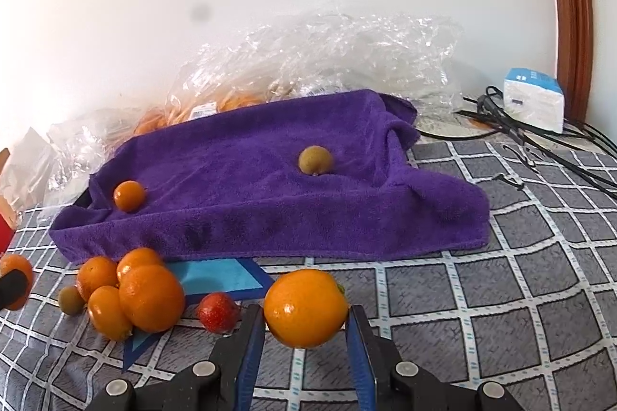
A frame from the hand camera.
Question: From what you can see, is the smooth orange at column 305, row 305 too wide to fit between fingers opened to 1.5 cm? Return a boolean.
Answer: True

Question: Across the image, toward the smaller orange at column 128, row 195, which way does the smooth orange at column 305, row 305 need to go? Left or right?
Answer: left

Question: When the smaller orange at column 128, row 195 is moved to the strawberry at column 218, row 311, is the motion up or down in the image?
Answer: down

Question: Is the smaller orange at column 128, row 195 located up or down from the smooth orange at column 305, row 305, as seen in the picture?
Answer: up

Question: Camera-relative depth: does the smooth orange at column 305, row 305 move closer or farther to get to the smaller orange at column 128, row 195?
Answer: farther

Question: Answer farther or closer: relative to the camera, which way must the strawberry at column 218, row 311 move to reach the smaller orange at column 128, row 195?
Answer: farther

